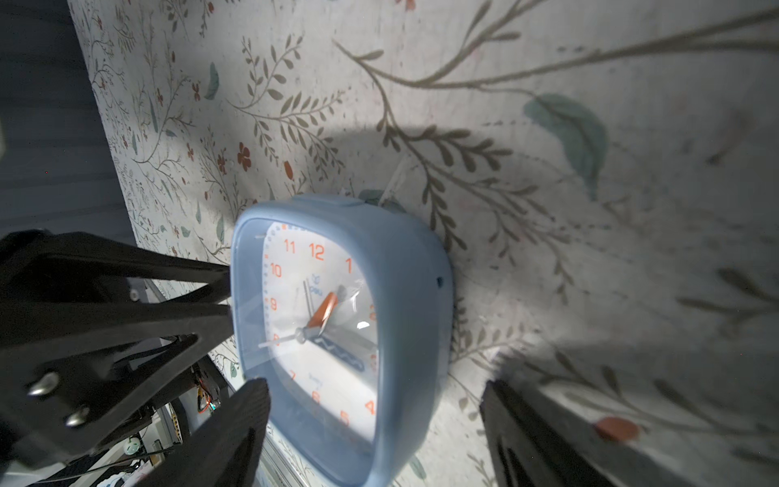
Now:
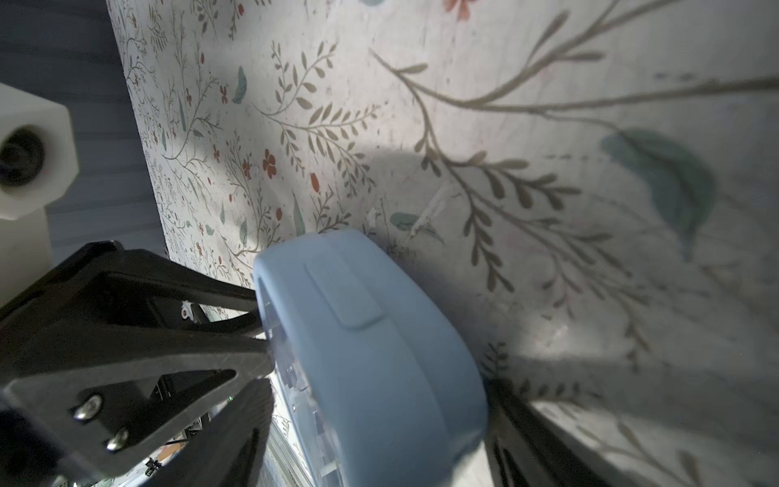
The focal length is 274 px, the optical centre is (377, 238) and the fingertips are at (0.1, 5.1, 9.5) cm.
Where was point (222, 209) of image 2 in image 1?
[198, 208]
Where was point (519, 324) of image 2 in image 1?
[473, 278]
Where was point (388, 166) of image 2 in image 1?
[355, 147]
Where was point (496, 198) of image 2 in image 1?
[447, 166]
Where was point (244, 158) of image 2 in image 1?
[219, 154]
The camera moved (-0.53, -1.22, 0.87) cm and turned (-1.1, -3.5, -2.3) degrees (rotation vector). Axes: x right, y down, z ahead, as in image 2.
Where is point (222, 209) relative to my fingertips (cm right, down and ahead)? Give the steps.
In image 1: (198, 208)
Lens distortion: small
With the camera's turn undone = (198, 208) rotated by (1.1, 3.5, 2.3) degrees = (222, 197)
Parallax in y = 197 - 209 = -12 px
Pixels from centre = 197 - 238 = -41 px
Depth = (focal length * move down - pixels from centre * move ahead) / parallax = (274 * (-1.22) - (-41) * 0.87) / (-12) = (-334.28 - (-35.67)) / (-12) = -298.61 / (-12) = 24.9 cm
Right of the camera ~ -14.1 cm
Down from the camera ~ -2.4 cm
From the fingertips = (right, down, depth) - fingertips = (-14.1, -2.4, 24.9) - (0.1, 5.1, 9.5) = (-14.2, -7.5, 15.4) cm
Is that point where the fingertips would close? no
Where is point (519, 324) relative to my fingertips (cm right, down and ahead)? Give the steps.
In image 1: (473, 278)
Lens distortion: small
With the camera's turn undone = (473, 278) rotated by (1.1, 3.5, 2.3) degrees = (490, 278)
Parallax in y = 278 - 324 = -46 px
Pixels from centre = 278 - 238 = 40 px
Depth = (focal length * move down - pixels from centre * move ahead) / parallax = (274 * (-1.22) - 40 * 0.87) / (-46) = (-334.28 - 34.8) / (-46) = -369.08 / (-46) = 8.0 cm
Right of the camera ~ 4.2 cm
Down from the camera ~ 2.3 cm
From the fingertips = (right, down, depth) - fingertips = (4.2, 2.3, 8.0) - (0.1, 5.1, 9.5) = (4.1, -2.8, -1.5) cm
Is that point where the fingertips would close? no
